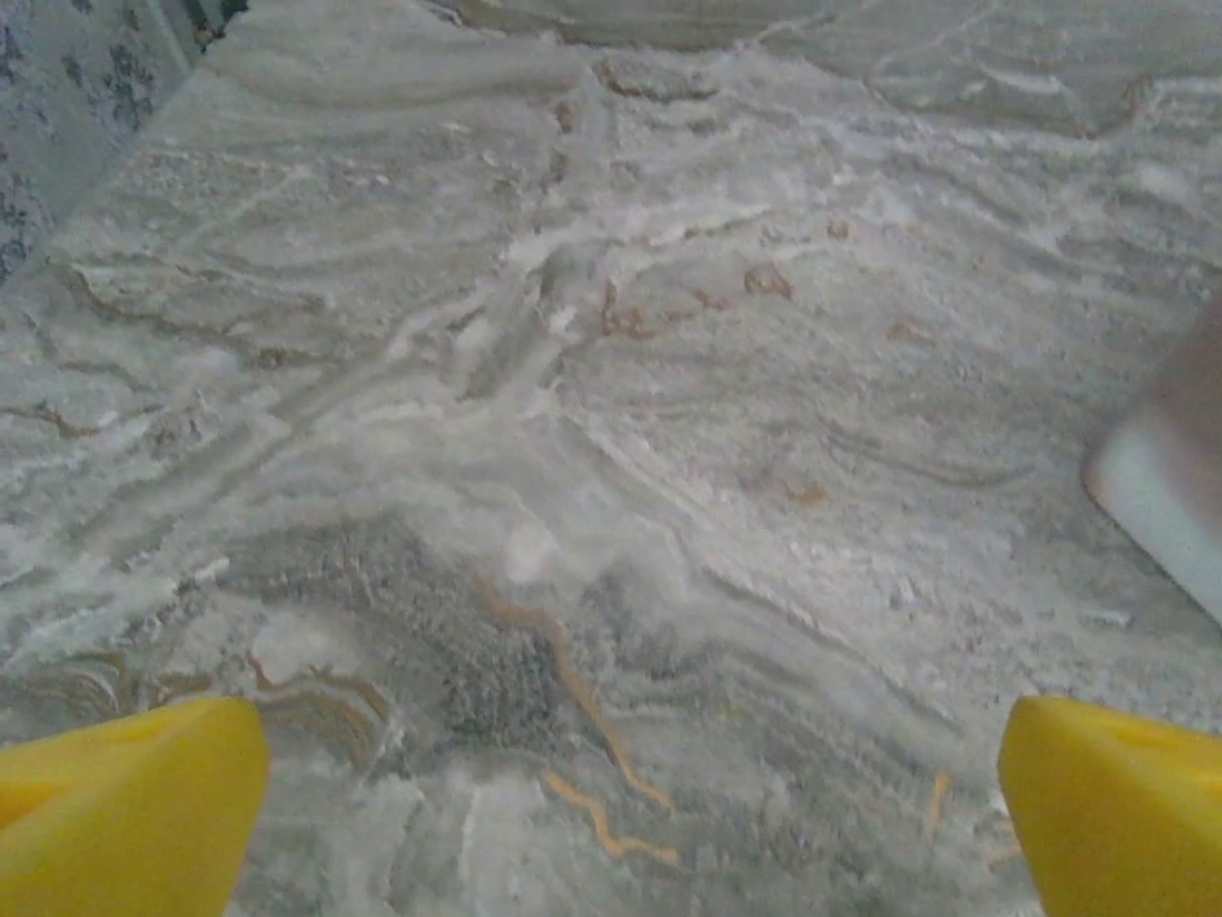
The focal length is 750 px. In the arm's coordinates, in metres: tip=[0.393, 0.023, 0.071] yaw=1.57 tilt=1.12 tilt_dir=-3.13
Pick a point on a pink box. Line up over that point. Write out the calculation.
Pink box: pixel (1165, 480)
Spot straight below the gripper: (639, 839)
Error right in the picture ≈ 0.110 m
Error up in the picture ≈ 0.061 m
Picture right, in the arm's axes = (cos(yaw), sin(yaw)) = (cos(1.57), sin(1.57)) = (0.001, 1.000)
Picture up, in the arm's axes = (-sin(yaw), cos(yaw)) = (-1.000, 0.001)
Move = error right × picture right + error up × picture up = 0.110 × (0.001, 1.000) + 0.061 × (-1.000, 0.001) = (-0.061, 0.110) m
Target = tip + move = (0.393, 0.023) + (-0.061, 0.110) = (0.332, 0.133) m
Length of the move = √((-0.061)² + 0.110²) = 0.126 m
Lined up already (within 0.02 m)? 0.126 ≥ 0.02, so no
